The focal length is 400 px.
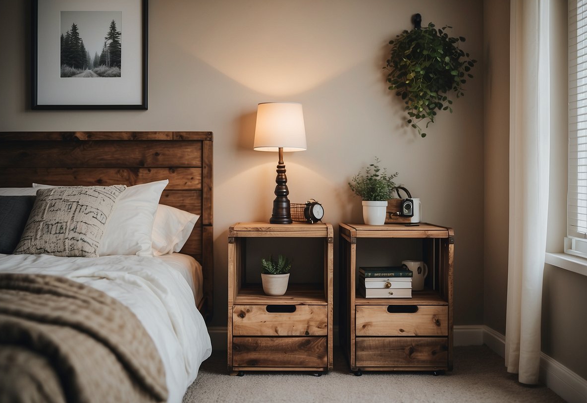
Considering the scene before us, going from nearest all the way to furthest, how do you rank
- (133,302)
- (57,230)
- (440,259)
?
(133,302)
(57,230)
(440,259)

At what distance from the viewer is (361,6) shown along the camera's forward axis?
2613 mm

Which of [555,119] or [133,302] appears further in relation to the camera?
[555,119]

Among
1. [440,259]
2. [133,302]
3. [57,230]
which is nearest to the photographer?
[133,302]

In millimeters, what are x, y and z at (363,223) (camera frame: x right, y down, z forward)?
(450, 141, 2597)

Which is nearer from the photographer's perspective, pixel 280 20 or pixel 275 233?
pixel 275 233

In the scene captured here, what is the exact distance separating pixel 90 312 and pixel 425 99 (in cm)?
219

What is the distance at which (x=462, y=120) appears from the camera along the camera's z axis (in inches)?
104

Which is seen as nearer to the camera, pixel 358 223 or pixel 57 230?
pixel 57 230

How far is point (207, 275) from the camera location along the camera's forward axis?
2.54m

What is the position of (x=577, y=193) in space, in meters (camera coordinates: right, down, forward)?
(1.34, -0.04, 1.91)

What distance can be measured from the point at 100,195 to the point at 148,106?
78 cm

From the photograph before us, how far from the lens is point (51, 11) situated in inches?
102

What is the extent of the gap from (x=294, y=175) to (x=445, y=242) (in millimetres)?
1000

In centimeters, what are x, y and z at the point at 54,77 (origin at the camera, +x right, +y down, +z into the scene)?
(-155, -81, 261)

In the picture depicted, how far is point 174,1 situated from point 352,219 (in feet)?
6.02

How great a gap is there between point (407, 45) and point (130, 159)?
1896 millimetres

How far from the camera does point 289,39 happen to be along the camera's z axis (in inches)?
103

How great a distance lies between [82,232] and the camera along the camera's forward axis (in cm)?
195

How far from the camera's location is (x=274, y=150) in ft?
8.34

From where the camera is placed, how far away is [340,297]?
2.58 m

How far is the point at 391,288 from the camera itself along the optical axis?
2.26 meters

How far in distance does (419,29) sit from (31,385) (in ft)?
8.59
